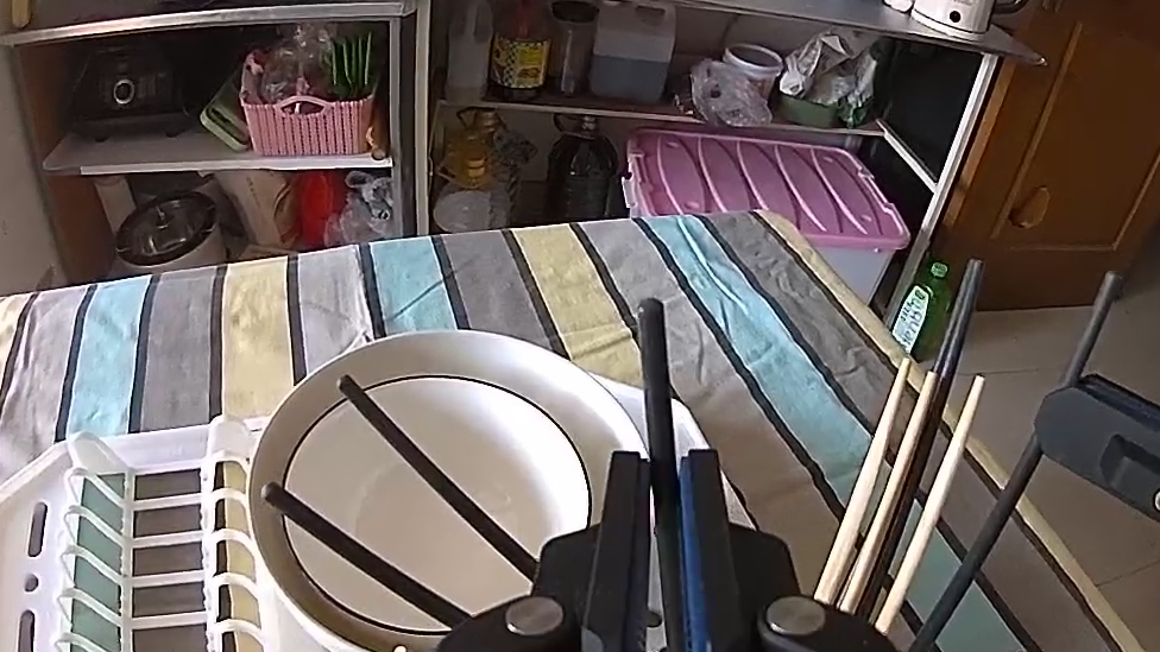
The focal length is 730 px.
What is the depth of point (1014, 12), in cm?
117.5
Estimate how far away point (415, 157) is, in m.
1.139
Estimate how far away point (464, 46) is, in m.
1.320
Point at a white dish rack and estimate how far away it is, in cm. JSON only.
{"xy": [119, 614], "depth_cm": 23.2}
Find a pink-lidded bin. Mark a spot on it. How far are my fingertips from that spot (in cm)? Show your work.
Where the fingertips would meet: at (667, 474), depth ≈ 13.1 cm
Pink-lidded bin: at (819, 190), depth ≈ 145.8 cm
Forward = object depth - fingertip depth = 145.8 - 13.1 = 132.7 cm
Right of the fingertips ≈ 30.6 cm
Down from the fingertips ≈ -22.5 cm
Distance = sqrt(forward^2 + right^2 + down^2) = sqrt(132.7^2 + 30.6^2 + (-22.5)^2) = 138.0 cm
